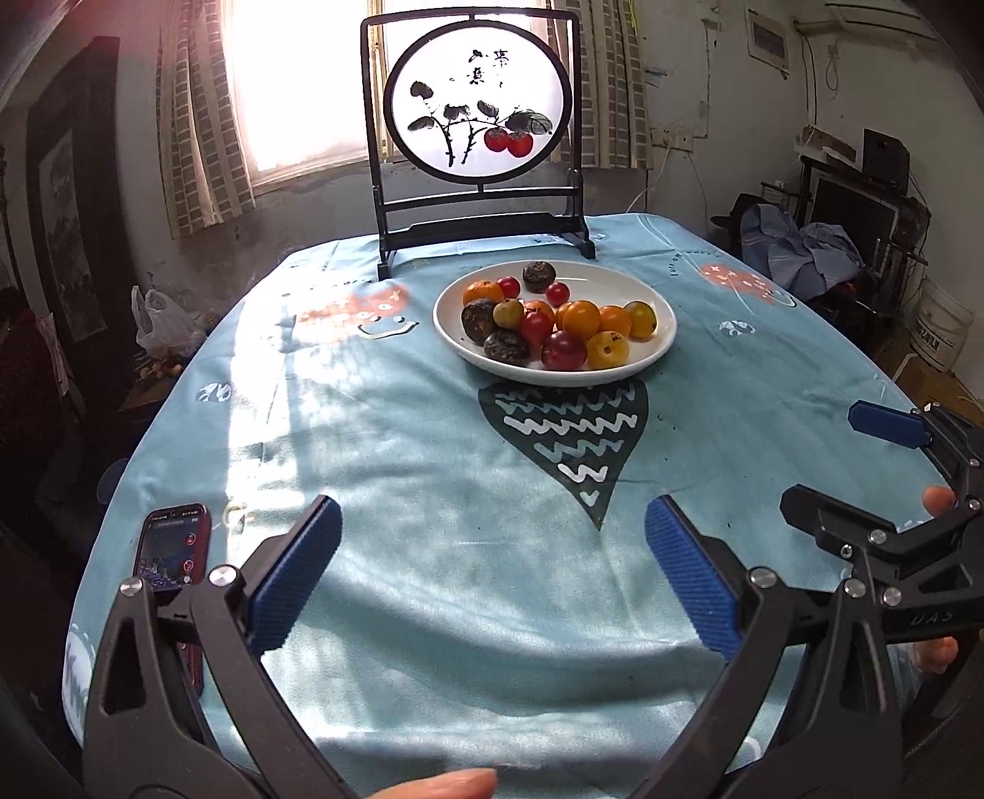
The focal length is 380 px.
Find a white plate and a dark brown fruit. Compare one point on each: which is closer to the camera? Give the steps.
White plate: at (596, 284), depth ≈ 46.4 cm
Dark brown fruit: at (480, 326), depth ≈ 36.4 cm
Depths: 36.4 < 46.4
Answer: dark brown fruit
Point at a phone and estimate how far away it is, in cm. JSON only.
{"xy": [189, 525], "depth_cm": 21.0}
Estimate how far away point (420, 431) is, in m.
0.299
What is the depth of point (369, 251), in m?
0.682
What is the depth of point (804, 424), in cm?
26.3
